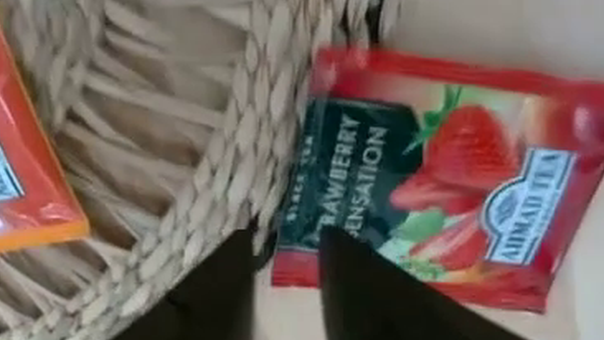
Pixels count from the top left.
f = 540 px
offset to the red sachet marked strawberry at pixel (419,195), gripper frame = right by 0.03 m; up by 0.00 m; forward by 0.02 m
